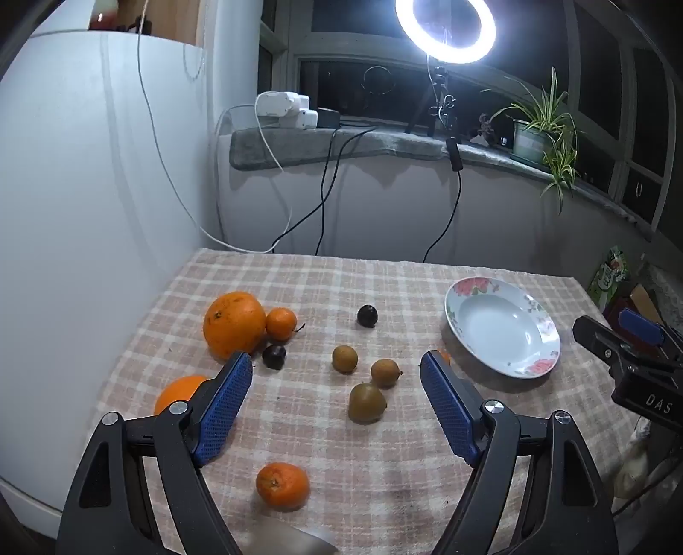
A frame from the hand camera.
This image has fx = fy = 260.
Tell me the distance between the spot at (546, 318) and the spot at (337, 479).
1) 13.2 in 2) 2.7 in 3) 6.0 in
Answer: 1)
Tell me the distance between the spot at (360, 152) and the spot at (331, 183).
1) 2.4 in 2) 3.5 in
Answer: 2)
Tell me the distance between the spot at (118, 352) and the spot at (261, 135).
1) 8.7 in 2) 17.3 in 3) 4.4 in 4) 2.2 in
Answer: 2)
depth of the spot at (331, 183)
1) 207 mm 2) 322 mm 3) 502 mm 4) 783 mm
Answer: 3)
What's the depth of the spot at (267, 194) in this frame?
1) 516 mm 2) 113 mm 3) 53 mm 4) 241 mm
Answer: 1)
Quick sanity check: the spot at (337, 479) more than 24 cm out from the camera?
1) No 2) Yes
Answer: 1)
